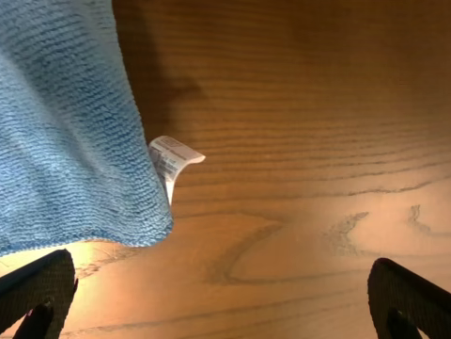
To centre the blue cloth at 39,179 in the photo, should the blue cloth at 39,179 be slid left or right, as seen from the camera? right
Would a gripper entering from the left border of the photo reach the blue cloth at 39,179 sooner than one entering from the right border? yes
